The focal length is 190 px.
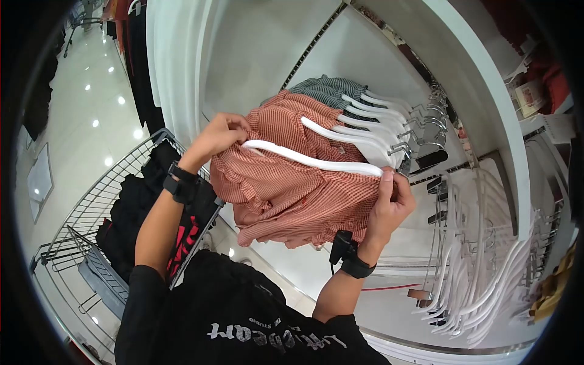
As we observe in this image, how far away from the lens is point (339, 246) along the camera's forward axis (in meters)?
0.316

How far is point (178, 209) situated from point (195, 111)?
37.0 centimetres

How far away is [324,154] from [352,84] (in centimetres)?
23.0

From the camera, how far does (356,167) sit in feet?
0.825

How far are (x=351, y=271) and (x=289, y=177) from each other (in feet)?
0.644

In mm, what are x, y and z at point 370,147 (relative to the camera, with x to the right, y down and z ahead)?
(111, -53, 273)

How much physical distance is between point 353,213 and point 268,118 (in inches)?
9.39

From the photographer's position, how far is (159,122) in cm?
72.2

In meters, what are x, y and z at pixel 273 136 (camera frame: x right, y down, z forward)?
(-0.052, -0.090, 0.365)

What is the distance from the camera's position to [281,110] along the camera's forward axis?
0.318m

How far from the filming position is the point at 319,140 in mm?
337

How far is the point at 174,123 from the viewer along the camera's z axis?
0.566 meters

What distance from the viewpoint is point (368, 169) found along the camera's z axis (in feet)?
0.804

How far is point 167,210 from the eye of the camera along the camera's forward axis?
23.2 cm

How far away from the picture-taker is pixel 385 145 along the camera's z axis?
272mm

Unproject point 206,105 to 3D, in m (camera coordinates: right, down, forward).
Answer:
(-0.696, -0.566, 1.184)
